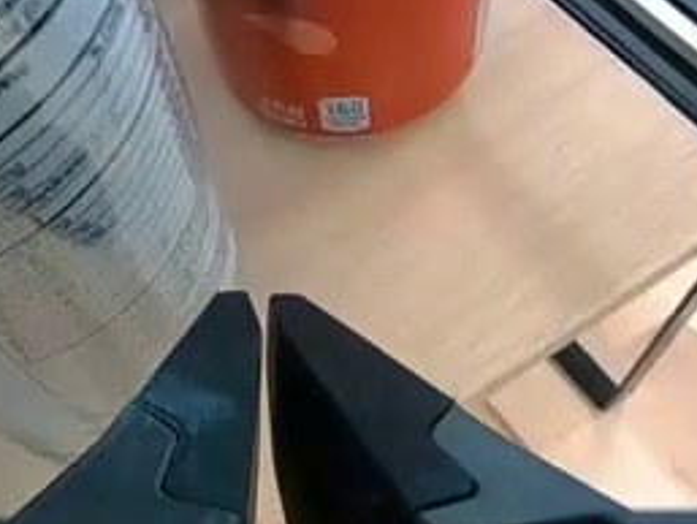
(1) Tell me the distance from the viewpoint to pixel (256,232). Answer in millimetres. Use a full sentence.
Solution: The estimated depth of pixel (256,232) from the camera is 201 mm.
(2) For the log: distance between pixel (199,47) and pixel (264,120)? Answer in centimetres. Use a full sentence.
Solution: Going straight from pixel (199,47) to pixel (264,120) covers 3.0 cm.
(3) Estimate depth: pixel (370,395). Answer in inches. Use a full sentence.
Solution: Measured from the camera, pixel (370,395) is 3.1 in away.
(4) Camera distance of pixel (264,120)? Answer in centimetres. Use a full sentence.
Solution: The distance from the camera to pixel (264,120) is 21.2 cm.
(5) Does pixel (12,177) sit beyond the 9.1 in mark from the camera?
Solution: no
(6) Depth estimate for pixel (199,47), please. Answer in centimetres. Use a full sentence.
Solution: From the viewpoint of this photo, pixel (199,47) is 22.2 cm away.
